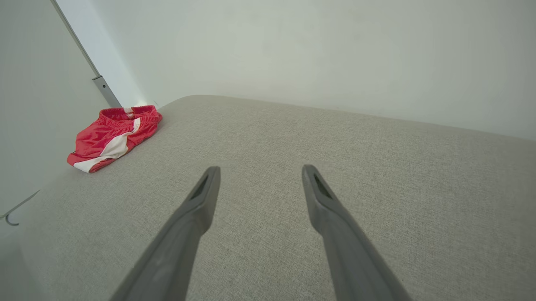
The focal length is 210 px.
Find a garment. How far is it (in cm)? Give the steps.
Position in the image: (125, 126)
Edges: (68, 163), (151, 105)
Size in pixels = sqrt((151 - 68)^2 + (163 - 105)^2) = 101 px
Actual size: about 20.9 cm
Depth = focal length * actual size / size in pixels = 210 * 20.9 / 101 = 43.5 cm
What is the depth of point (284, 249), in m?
0.204
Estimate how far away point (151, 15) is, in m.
0.682
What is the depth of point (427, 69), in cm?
40.3
